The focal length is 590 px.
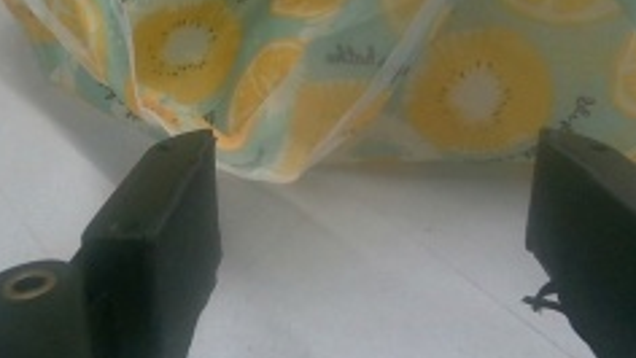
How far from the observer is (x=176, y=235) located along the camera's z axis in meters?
0.077

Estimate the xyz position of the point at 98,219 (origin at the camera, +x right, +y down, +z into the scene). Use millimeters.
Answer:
(-28, 5, 75)

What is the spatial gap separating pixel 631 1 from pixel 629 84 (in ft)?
0.091

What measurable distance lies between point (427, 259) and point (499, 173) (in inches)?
1.89

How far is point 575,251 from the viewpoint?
8.8cm

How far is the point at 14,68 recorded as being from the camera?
0.262m

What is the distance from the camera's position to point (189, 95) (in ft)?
0.691

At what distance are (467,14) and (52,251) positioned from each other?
6.19 inches

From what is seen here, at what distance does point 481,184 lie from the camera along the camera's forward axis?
216 millimetres

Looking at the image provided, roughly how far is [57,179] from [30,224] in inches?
0.81

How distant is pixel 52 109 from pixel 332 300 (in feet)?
0.473

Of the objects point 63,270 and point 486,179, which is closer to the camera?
point 63,270

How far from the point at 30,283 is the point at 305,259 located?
5.31 inches

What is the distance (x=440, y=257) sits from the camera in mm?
199

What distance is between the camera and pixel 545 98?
0.194 metres

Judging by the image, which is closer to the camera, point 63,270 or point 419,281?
point 63,270

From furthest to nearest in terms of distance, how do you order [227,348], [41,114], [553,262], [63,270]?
[41,114], [227,348], [553,262], [63,270]

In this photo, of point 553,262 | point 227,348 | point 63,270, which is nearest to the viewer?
point 63,270

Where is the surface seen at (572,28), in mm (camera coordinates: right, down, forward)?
(80, -48, 181)

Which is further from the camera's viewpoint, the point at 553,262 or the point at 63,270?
the point at 553,262

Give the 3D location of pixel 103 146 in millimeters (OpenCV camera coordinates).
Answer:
(-84, -13, 229)

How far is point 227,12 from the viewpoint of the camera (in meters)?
0.203

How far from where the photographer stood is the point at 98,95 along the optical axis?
22.6cm
